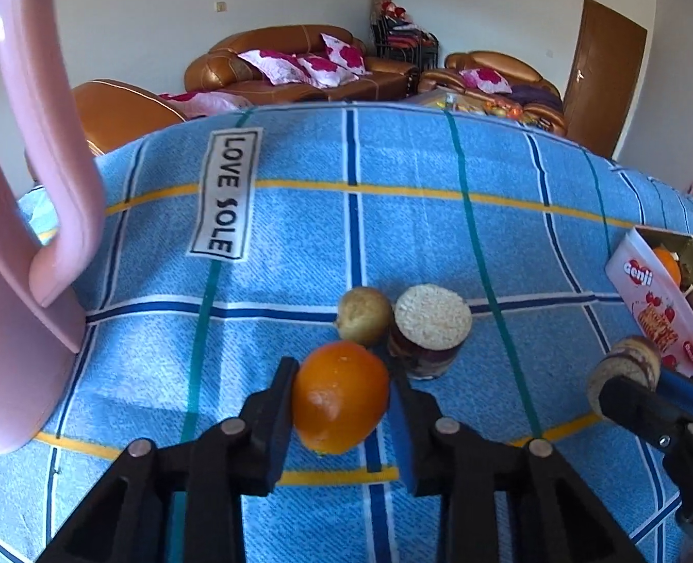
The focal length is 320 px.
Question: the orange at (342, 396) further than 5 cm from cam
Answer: Yes.

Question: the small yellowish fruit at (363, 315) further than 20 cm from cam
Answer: No.

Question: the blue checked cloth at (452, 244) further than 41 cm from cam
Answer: No.

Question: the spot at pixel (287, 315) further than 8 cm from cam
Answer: Yes.

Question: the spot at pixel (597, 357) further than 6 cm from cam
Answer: Yes.

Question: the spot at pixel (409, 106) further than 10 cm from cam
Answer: Yes.

